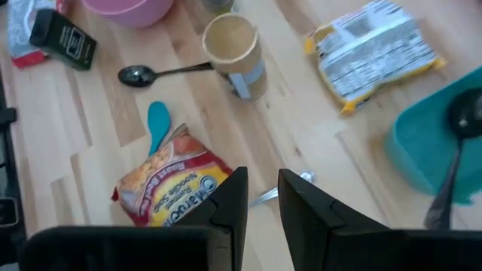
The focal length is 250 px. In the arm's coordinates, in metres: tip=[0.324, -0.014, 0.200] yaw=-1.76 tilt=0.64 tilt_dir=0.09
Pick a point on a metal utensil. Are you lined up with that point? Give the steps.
Metal utensil: pixel (269, 195)
Spot straight below the gripper: (283, 193)
Error right in the picture ≈ -0.017 m
Error up in the picture ≈ -0.002 m
Picture right, in the arm's axes = (cos(yaw), sin(yaw)) = (cos(-1.76), sin(-1.76)) = (-0.188, -0.982)
Picture up, in the arm's axes = (-sin(yaw), cos(yaw)) = (0.982, -0.188)
Move = error right · picture right + error up · picture up = -0.017 · (-0.188, -0.982) + (-0.002) · (0.982, -0.188) = (0.001, 0.017) m
Target = tip + move = (0.324, -0.014) + (0.001, 0.017) = (0.325, 0.003) m
Distance to move = √(0.001² + 0.017²) = 0.017 m
Lined up (within 0.02 m)? 0.017 < 0.02, so yes
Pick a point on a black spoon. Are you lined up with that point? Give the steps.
Black spoon: pixel (464, 111)
Spot straight below the gripper: (283, 193)
Error right in the picture ≈ 0.202 m
Error up in the picture ≈ 0.087 m
Picture right, in the arm's axes = (cos(yaw), sin(yaw)) = (cos(-1.76), sin(-1.76)) = (-0.188, -0.982)
Picture up, in the arm's axes = (-sin(yaw), cos(yaw)) = (0.982, -0.188)
Move = error right · picture right + error up · picture up = 0.202 · (-0.188, -0.982) + 0.087 · (0.982, -0.188) = (0.047, -0.215) m
Target = tip + move = (0.324, -0.014) + (0.047, -0.215) = (0.371, -0.229) m
Distance to move = √(0.047² + (-0.215)²) = 0.220 m
Lined up (within 0.02 m)? 0.220 ≥ 0.02, so no
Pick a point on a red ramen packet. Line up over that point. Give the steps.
Red ramen packet: pixel (173, 181)
Spot straight below the gripper: (283, 193)
Error right in the picture ≈ -0.129 m
Error up in the picture ≈ 0.012 m
Picture right, in the arm's axes = (cos(yaw), sin(yaw)) = (cos(-1.76), sin(-1.76)) = (-0.188, -0.982)
Picture up, in the arm's axes = (-sin(yaw), cos(yaw)) = (0.982, -0.188)
Move = error right · picture right + error up · picture up = -0.129 · (-0.188, -0.982) + 0.012 · (0.982, -0.188) = (0.036, 0.124) m
Target = tip + move = (0.324, -0.014) + (0.036, 0.124) = (0.360, 0.110) m
Distance to move = √(0.036² + 0.124²) = 0.129 m
Lined up before the move (within 0.02 m)? 0.129 ≥ 0.02, so no
